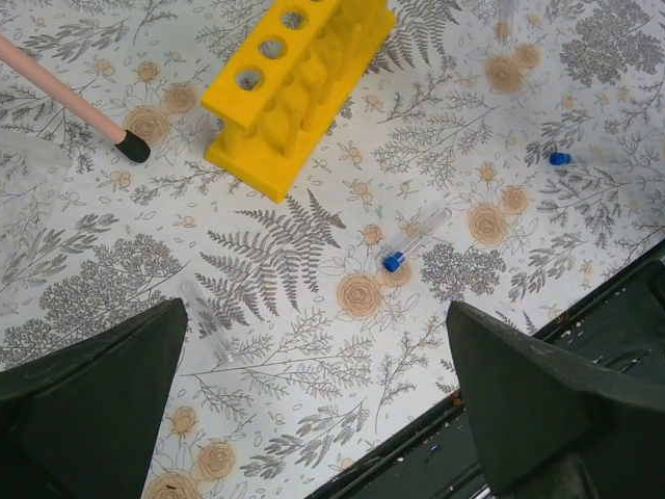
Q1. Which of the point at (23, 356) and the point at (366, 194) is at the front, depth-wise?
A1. the point at (23, 356)

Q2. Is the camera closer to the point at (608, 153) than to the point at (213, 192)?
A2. no

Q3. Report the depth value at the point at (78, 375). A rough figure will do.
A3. 8 centimeters

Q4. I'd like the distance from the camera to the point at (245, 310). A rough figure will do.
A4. 37 centimeters

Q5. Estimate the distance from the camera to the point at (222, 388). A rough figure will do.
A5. 35 centimeters

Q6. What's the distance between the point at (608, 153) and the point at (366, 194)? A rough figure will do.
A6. 28 centimeters

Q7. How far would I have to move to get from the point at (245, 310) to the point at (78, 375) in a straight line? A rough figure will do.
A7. 29 centimeters

